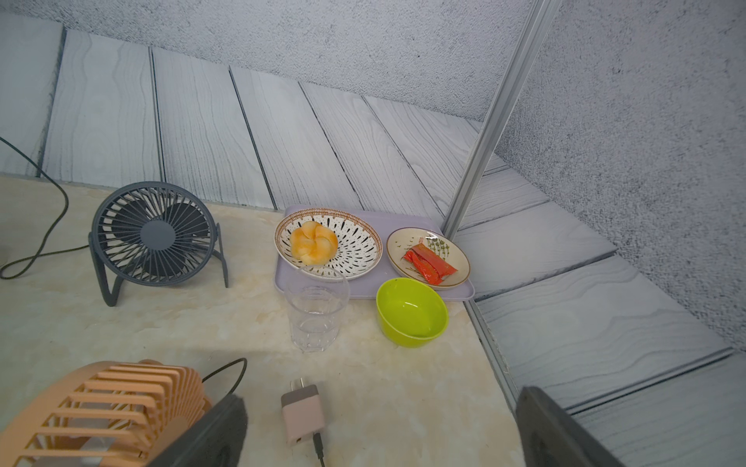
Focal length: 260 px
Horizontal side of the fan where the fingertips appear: right
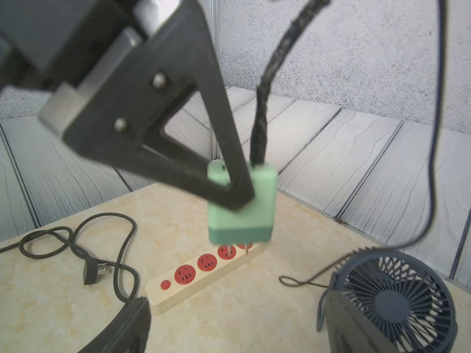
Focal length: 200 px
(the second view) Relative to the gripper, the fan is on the right.
